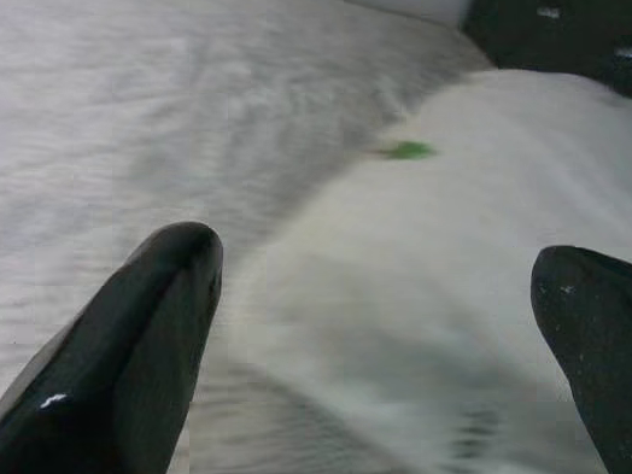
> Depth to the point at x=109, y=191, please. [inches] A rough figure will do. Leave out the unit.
17
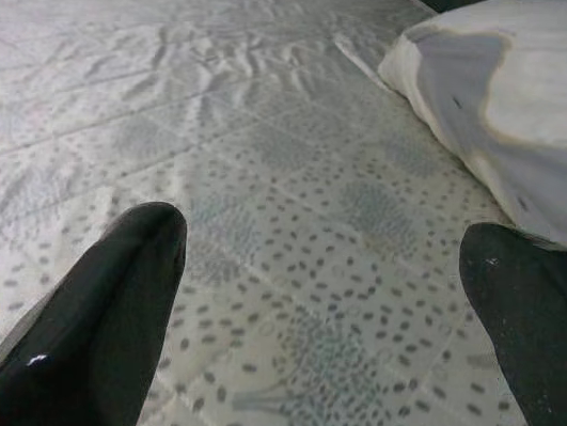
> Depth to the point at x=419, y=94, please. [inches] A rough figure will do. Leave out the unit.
21
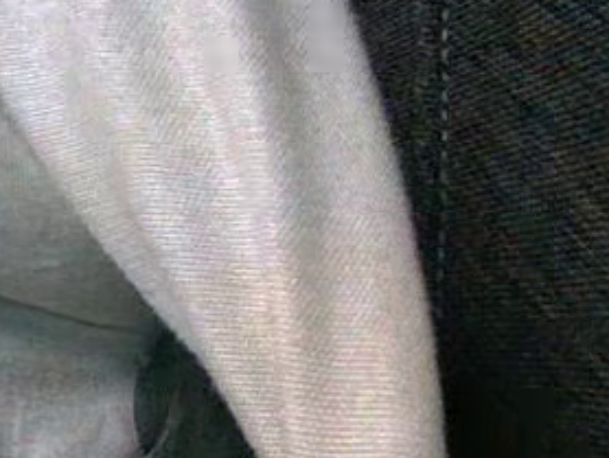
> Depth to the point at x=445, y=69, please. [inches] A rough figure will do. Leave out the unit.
3
